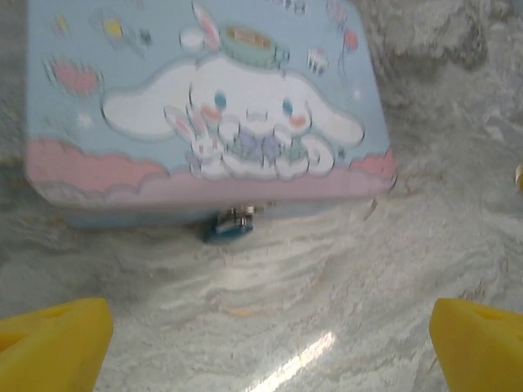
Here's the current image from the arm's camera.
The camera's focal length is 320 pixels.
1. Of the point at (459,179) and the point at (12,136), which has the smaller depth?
The point at (12,136) is nearer.
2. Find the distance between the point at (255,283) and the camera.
The point at (255,283) sits about 20.8 cm away.
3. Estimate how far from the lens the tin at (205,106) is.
About 14.0 cm.
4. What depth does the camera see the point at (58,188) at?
Close to 10.8 cm.
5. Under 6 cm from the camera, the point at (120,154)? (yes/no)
no
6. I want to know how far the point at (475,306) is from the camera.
Around 8.2 cm.
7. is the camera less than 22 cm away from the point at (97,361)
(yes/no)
yes
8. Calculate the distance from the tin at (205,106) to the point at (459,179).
Around 29.6 cm.
